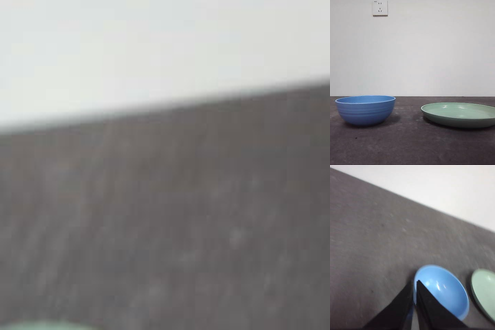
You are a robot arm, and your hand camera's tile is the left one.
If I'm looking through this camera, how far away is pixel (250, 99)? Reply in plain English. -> Around 75.2 cm.
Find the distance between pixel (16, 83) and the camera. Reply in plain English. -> That's 78.3 cm.
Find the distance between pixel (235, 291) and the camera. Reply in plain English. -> Approximately 47.9 cm.
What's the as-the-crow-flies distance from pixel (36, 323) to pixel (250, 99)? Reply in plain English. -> Close to 38.3 cm.
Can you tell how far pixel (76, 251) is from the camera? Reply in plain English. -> Looks like 56.0 cm.
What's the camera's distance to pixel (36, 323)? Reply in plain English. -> Somewhere near 48.8 cm.
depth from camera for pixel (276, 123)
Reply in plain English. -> Roughly 69.3 cm.
